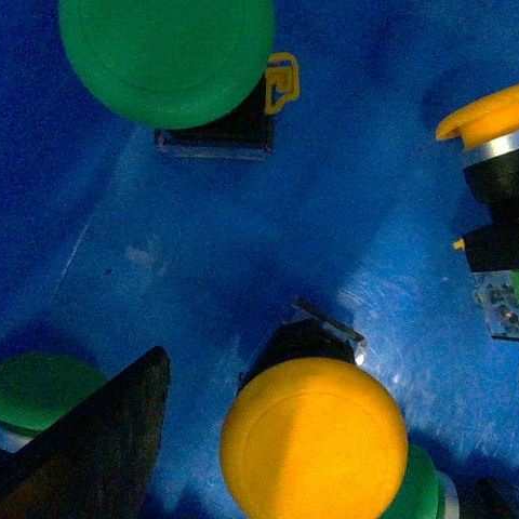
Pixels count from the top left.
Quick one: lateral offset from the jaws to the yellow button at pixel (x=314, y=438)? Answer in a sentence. The off-center distance of the yellow button at pixel (x=314, y=438) from the gripper centerline is 0.006 m left.
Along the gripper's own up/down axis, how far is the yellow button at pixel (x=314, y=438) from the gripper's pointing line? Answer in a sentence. In the gripper's own frame, the yellow button at pixel (x=314, y=438)'s up/down displacement from the approach line is 0.001 m down.
